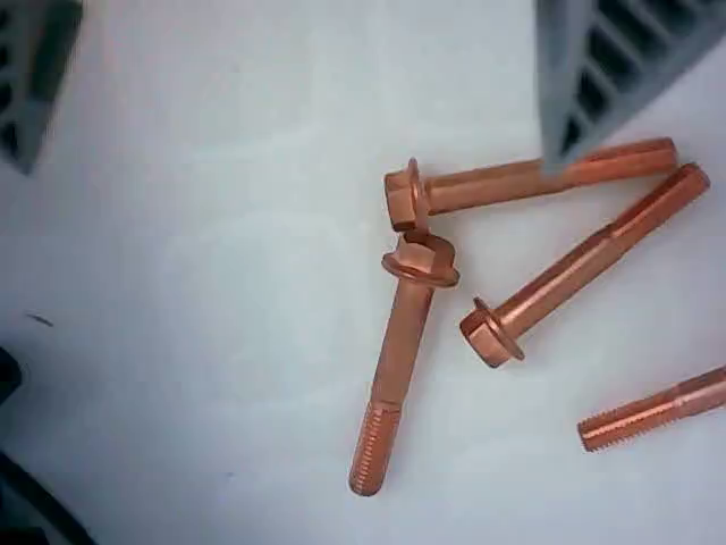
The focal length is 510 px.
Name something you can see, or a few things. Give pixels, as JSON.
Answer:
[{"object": "loose bolt", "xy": [402, 363]}]

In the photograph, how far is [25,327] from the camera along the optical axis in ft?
0.81

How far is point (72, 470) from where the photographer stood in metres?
0.24

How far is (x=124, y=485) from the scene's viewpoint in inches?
9.58
